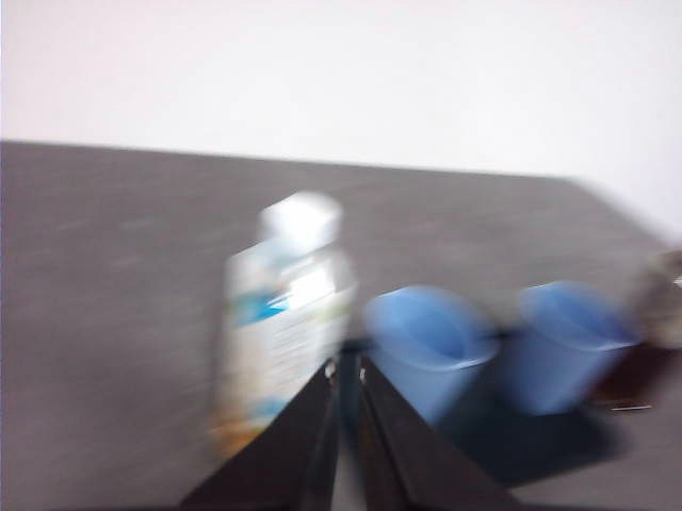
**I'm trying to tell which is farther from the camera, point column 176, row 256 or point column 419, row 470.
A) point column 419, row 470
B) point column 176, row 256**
B)

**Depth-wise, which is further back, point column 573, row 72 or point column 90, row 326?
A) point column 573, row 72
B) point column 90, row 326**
A)

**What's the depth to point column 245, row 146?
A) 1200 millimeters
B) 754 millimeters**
B)

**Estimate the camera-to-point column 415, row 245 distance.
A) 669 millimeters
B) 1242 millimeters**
A)

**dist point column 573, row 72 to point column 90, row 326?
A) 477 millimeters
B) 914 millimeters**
B)

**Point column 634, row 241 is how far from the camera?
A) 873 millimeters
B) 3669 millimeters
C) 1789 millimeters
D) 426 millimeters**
A)

